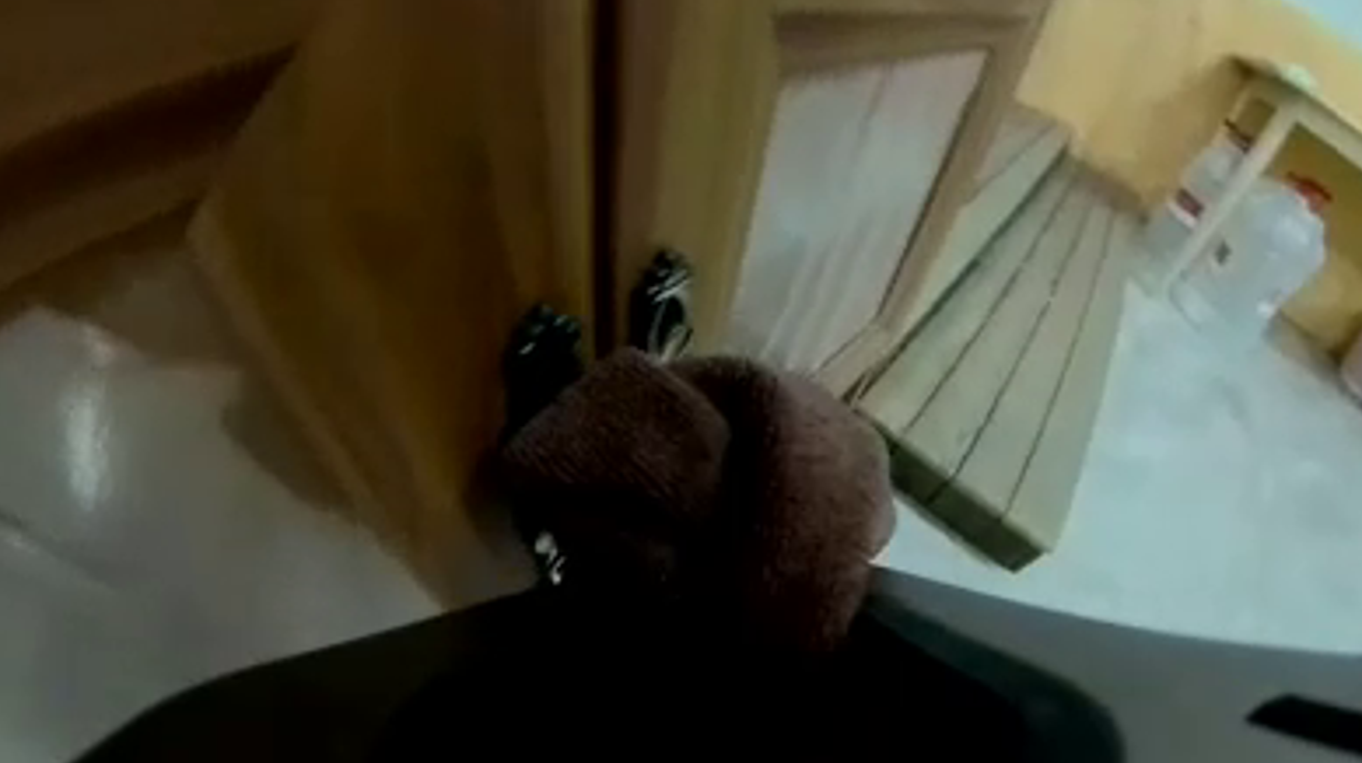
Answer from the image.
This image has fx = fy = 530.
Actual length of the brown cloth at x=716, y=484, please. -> Approximately 63 mm.
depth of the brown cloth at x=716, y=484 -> The camera is 85 mm from the brown cloth at x=716, y=484.
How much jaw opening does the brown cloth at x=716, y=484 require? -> About 43 mm.
